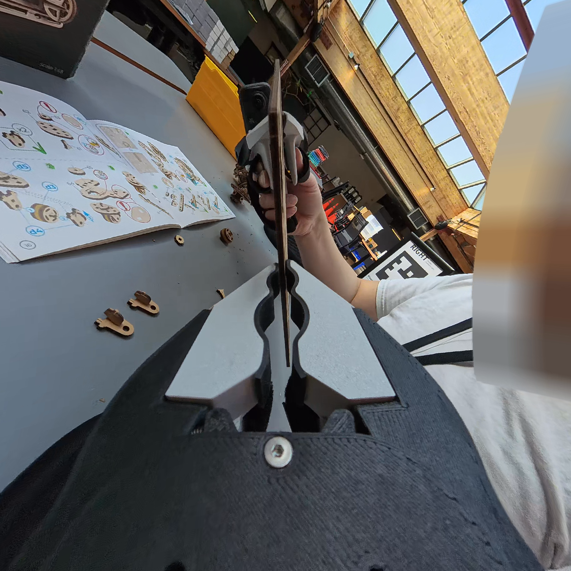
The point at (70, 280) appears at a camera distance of 14.8 centimeters.
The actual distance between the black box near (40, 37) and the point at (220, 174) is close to 27.6 centimeters.
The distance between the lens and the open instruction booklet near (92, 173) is 19.8 centimeters.
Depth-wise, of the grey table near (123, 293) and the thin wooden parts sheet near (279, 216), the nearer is the thin wooden parts sheet.
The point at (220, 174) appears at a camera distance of 47.6 centimeters.
